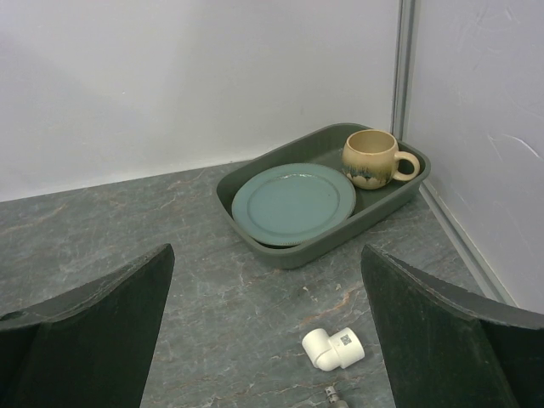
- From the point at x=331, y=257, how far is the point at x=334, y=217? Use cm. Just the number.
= 6.8
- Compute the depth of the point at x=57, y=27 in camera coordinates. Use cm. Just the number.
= 61.8
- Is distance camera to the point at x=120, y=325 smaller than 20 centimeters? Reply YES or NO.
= YES
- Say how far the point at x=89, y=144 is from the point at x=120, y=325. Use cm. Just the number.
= 78.9
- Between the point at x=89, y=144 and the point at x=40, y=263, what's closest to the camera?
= point at x=40, y=263
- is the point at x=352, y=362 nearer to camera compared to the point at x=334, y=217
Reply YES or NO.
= YES
